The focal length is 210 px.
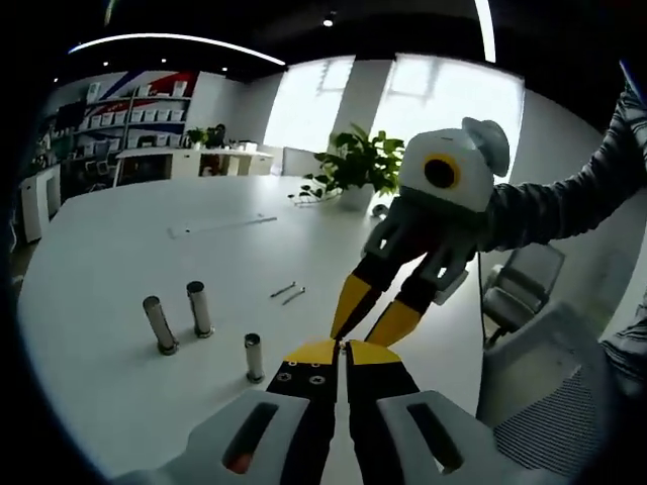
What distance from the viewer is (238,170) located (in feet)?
10.25

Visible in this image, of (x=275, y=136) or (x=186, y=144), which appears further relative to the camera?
(x=275, y=136)

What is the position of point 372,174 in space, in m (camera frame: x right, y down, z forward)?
(0.138, -0.280, 0.789)

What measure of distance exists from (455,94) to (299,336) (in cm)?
297.7

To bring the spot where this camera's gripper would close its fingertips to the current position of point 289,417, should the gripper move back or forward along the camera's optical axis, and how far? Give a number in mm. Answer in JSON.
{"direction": "back", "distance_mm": 69}

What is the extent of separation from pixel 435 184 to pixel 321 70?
413.6 centimetres

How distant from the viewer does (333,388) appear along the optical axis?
7.0 cm

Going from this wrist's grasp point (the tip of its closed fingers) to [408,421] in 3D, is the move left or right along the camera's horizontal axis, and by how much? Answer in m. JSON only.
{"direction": "right", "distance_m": 0.018}

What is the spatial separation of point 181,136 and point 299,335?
533.4 cm

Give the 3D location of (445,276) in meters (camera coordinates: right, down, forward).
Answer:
(0.077, 0.021, 0.137)

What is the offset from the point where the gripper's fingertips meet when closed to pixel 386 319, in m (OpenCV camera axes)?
(0.029, -0.011, 0.017)

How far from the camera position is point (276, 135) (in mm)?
3694

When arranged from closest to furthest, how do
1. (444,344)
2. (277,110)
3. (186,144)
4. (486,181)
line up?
(486,181), (444,344), (186,144), (277,110)

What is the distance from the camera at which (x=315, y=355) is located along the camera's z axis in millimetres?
92

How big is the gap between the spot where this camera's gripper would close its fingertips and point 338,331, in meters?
0.02

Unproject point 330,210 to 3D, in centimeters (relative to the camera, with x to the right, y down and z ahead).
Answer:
(-2.4, -13.4, 79.2)

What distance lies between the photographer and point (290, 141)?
3.51 metres

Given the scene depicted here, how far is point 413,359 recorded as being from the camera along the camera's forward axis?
245mm

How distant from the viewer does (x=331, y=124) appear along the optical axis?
2978 mm

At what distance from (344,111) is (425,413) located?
3.23m

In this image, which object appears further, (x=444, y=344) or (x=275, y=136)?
(x=275, y=136)

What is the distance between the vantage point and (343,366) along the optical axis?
0.22 metres

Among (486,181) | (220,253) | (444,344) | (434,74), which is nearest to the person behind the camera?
(486,181)

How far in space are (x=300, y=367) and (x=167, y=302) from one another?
0.817ft

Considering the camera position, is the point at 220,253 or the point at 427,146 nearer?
the point at 427,146

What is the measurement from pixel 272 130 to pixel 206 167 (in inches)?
58.85

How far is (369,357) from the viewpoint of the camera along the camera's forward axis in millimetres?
90
